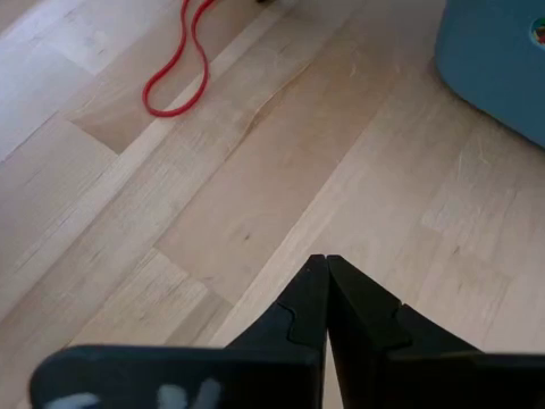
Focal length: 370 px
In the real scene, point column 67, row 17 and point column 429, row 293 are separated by 10.0 inches, point to point.
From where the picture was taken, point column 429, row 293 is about 6.3 inches away.
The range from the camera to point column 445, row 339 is 2.3 inches.
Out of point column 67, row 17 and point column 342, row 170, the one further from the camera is point column 67, row 17.
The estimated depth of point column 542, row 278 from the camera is 6.4 inches.
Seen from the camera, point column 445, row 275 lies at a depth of 6.4 inches.
